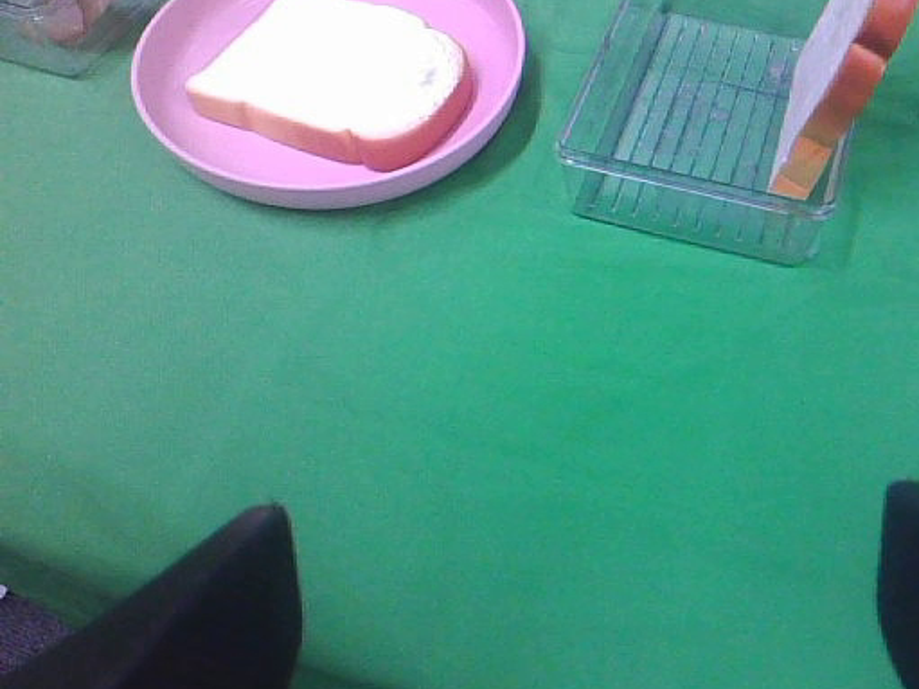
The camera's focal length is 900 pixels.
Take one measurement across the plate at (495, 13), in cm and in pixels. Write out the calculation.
True size ≈ 19.5 cm
Edge pixels: (132, 71), (522, 71)
Size in pixels = 522 - 132 = 390 px
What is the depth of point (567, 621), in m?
0.334
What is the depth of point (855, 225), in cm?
45.0
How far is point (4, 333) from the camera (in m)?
0.404
